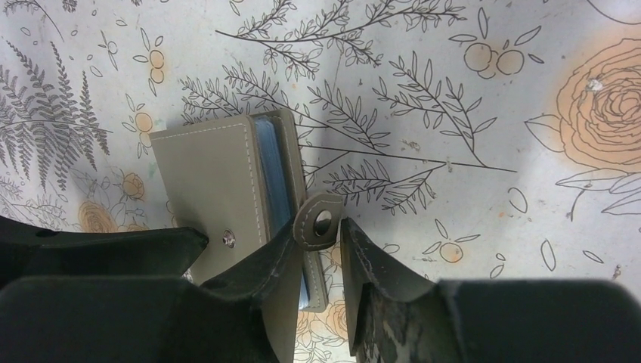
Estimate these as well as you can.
Input: Please give distance of the surface at (x=162, y=82) from the surface at (x=568, y=333). Tell me briefly.
Output: Straight line: 18.7 centimetres.
Input: Which sits further from the lens, the surface at (x=90, y=200) or the surface at (x=586, y=75)? Tell me briefly.
Output: I think the surface at (x=90, y=200).
Input: For the log: distance between the surface at (x=465, y=169) and the surface at (x=447, y=254)? Tell me briefly.
Output: That's roughly 3.7 centimetres.
Input: dist the surface at (x=186, y=234) to the surface at (x=586, y=75)? Tell me briefly.
Output: Just about 16.9 centimetres.
Input: Depth check: is the surface at (x=162, y=82) in front of the surface at (x=568, y=333) from the camera's point of view? Yes or no?
Output: No.
